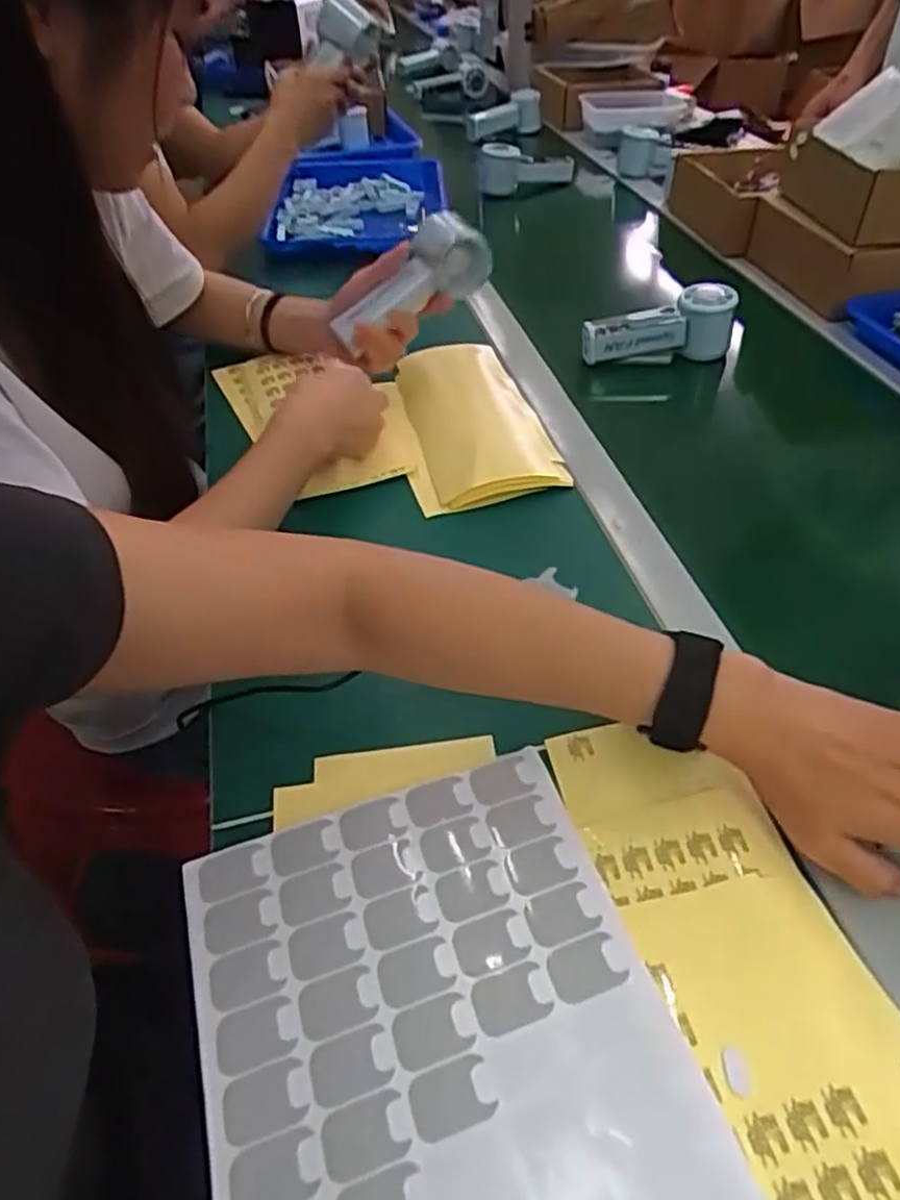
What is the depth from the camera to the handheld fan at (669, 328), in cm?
76.6
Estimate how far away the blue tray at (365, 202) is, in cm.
106.9
